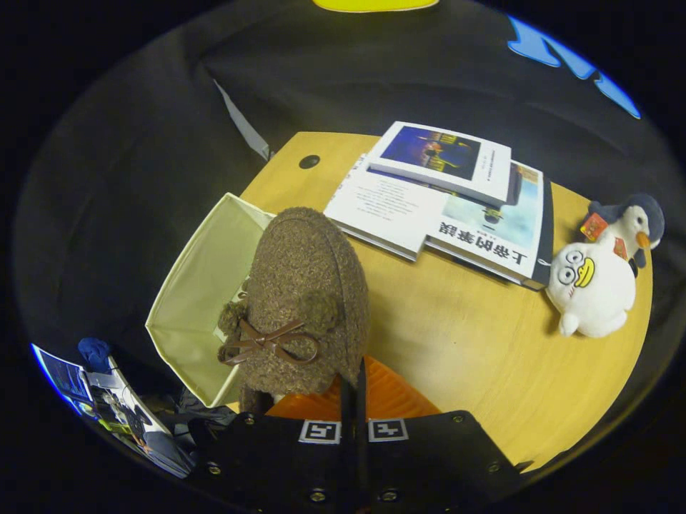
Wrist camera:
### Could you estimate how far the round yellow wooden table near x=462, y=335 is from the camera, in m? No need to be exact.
0.30 metres

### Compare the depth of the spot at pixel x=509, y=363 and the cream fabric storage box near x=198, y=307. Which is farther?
the cream fabric storage box near x=198, y=307

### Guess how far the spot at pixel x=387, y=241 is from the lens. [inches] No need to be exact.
13 inches

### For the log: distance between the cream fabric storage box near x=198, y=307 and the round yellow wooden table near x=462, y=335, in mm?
442 millimetres

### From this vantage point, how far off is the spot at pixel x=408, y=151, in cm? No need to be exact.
36 centimetres

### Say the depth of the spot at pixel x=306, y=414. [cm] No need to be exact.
8 centimetres

